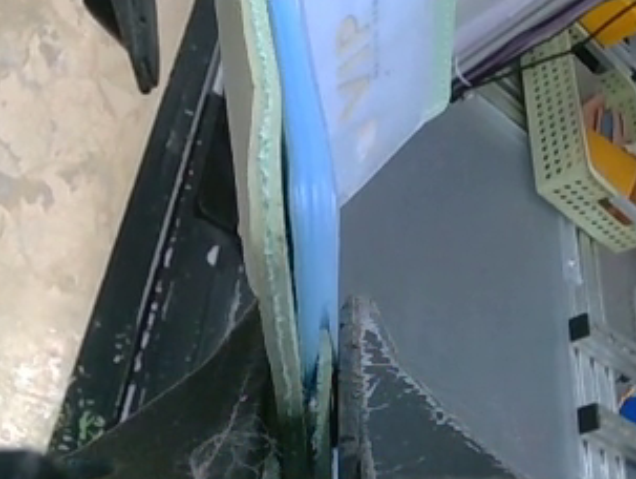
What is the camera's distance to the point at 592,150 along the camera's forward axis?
3.301 ft

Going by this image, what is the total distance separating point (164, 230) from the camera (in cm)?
63.6

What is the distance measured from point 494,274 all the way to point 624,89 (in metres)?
0.485

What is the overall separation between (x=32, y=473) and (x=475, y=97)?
1.052 metres

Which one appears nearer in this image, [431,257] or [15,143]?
[15,143]

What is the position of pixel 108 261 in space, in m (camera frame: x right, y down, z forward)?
(-0.148, 0.015, 0.591)

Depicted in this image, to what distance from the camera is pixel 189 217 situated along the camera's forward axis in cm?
65.2

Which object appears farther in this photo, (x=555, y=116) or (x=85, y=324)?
(x=555, y=116)

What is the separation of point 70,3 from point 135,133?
120 mm

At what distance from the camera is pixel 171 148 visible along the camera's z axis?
0.672 m

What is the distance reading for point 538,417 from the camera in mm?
851

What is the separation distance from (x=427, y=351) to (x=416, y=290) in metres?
0.062

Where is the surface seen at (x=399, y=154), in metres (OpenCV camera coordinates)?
(0.089, -0.092, 0.875)

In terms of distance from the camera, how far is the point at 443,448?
0.250 ft

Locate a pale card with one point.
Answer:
(385, 13)

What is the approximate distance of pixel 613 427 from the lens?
894 millimetres

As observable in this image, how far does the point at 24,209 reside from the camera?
0.560 metres

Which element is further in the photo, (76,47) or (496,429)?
(496,429)
